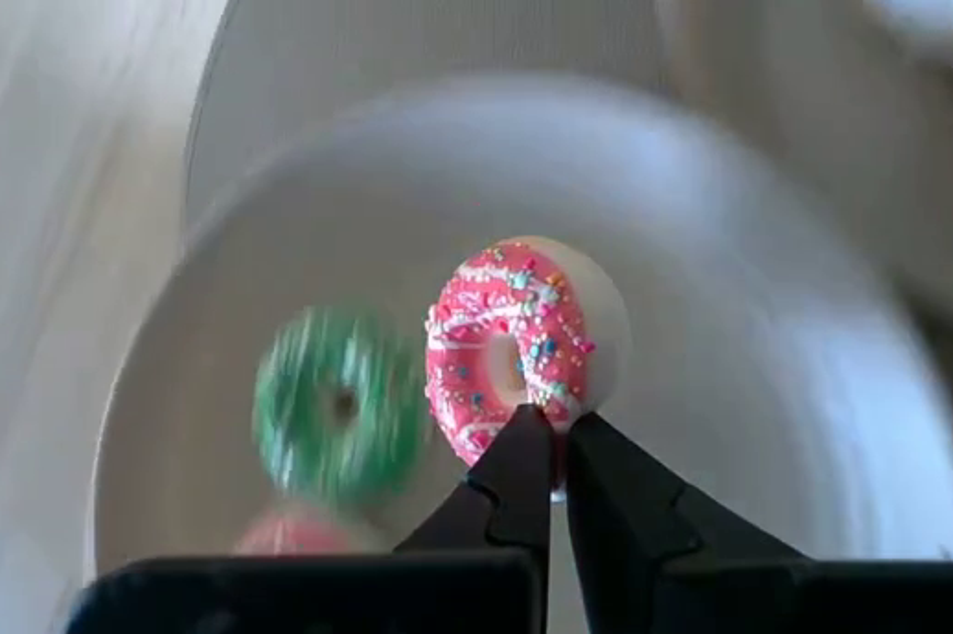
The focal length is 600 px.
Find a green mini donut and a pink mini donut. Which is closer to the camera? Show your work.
Green mini donut: pixel (339, 412), depth ≈ 15.7 cm
Pink mini donut: pixel (528, 315), depth ≈ 10.5 cm
Depths: 10.5 < 15.7
Closer to the camera: pink mini donut
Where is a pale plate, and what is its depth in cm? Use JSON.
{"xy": [790, 67], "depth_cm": 14.9}
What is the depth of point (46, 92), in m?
0.240
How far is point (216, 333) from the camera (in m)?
0.168
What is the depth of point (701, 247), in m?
0.150
